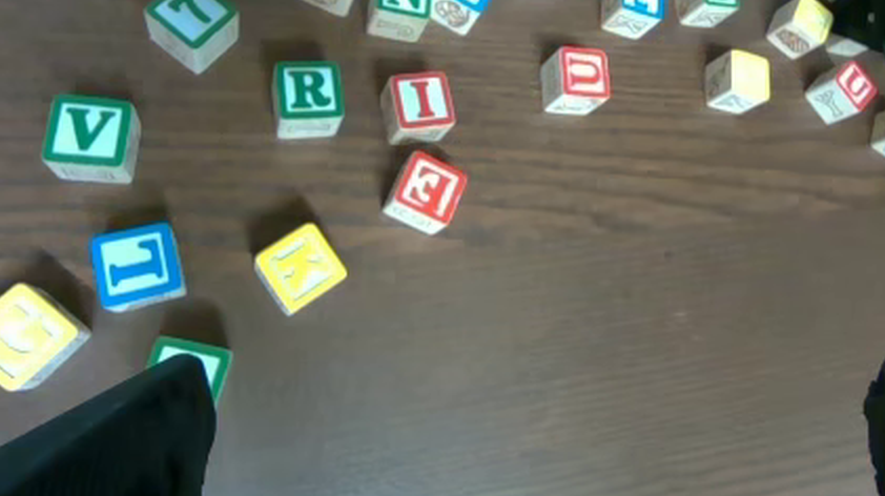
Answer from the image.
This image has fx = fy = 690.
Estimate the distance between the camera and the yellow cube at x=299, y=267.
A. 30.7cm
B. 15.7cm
A
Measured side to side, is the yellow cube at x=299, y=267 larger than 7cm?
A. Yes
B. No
B
